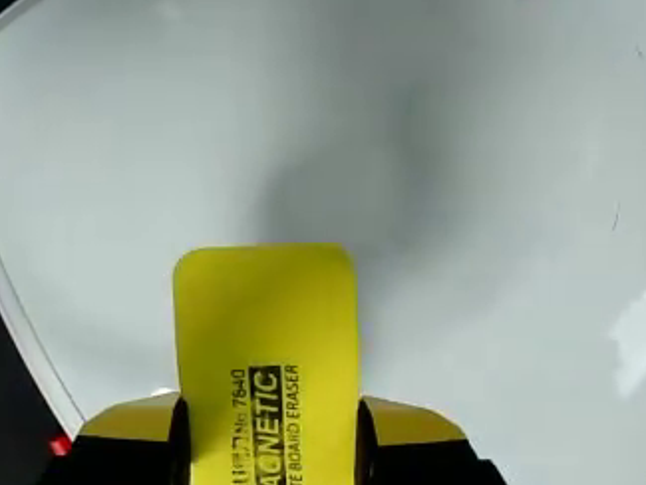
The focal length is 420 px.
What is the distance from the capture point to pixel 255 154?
0.20 metres

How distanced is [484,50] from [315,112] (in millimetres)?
107

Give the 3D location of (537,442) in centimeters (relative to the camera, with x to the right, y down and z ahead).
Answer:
(13.5, 12.2, 21.3)

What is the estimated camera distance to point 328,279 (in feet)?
0.35

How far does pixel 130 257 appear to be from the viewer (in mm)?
195

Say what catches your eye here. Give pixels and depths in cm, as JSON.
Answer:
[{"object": "yellow eraser", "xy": [267, 372], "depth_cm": 9.9}]

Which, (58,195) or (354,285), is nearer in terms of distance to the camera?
(354,285)

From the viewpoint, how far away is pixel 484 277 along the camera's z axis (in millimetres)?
209

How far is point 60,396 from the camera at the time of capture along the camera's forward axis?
7.52 inches

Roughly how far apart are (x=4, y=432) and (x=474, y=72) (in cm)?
35.9

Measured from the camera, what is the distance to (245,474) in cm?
9.3

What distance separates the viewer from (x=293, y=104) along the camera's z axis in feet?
0.66

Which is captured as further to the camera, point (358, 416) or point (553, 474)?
point (553, 474)

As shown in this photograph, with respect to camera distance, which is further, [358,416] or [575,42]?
[575,42]

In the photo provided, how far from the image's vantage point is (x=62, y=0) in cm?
19.0

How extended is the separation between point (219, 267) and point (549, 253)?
0.618 feet

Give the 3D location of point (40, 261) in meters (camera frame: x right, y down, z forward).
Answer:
(-0.152, 0.012, 0.191)

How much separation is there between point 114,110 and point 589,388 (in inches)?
12.77
